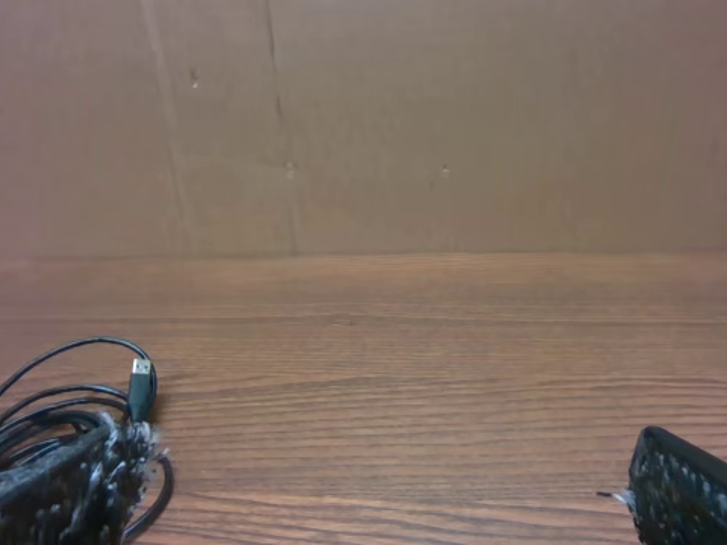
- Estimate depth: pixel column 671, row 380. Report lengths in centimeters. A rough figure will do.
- 37 cm
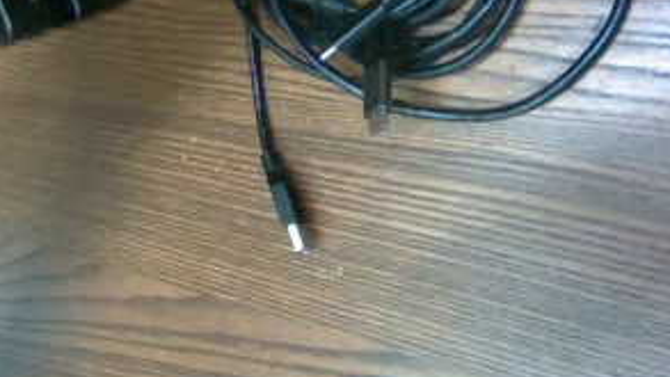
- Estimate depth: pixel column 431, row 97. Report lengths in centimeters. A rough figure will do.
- 32 cm
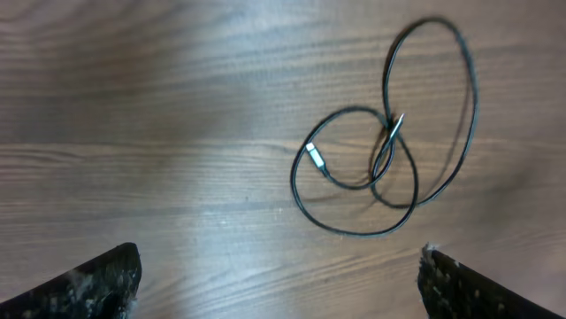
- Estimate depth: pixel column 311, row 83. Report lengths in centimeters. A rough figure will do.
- 29 cm
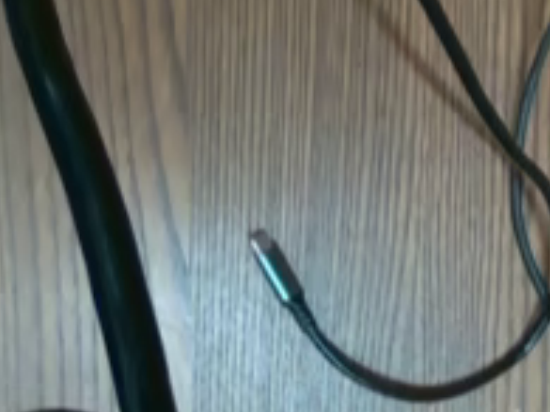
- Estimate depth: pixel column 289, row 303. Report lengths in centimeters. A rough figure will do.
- 37 cm
